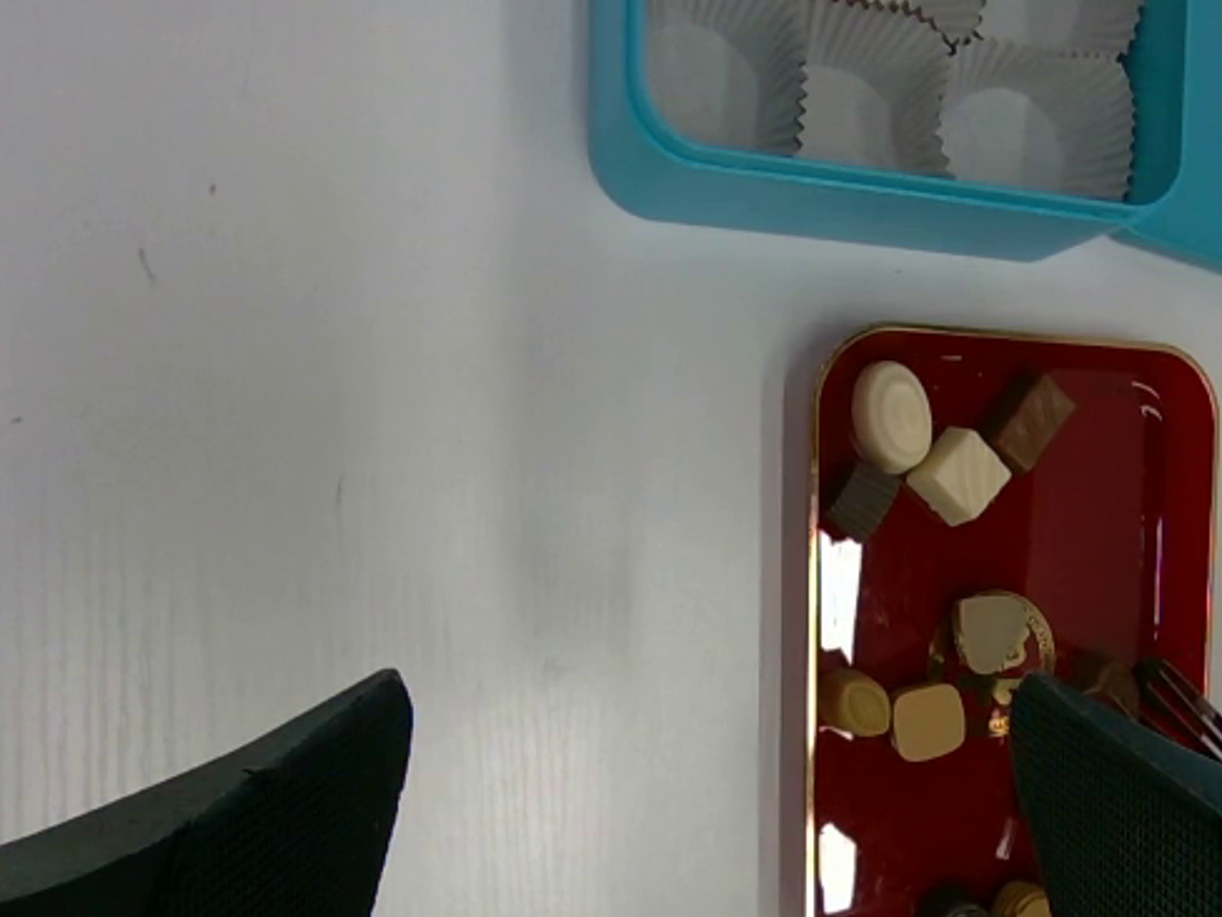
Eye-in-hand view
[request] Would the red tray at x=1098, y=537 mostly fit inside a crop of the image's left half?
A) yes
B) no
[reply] B
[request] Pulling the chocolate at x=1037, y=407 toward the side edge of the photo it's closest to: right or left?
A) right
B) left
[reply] A
